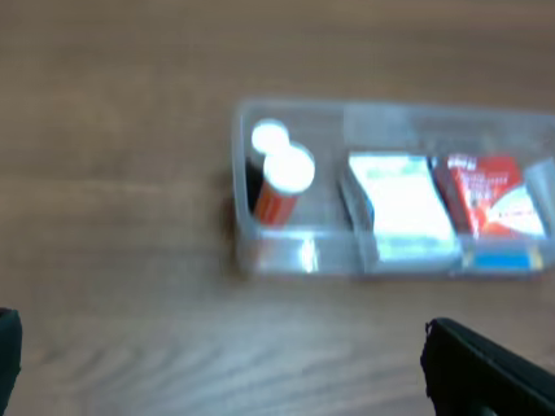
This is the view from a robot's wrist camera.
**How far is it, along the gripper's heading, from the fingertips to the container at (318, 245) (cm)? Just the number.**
19.8

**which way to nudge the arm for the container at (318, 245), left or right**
right

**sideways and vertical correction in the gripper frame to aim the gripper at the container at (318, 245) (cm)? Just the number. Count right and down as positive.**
[7.4, 11.2]

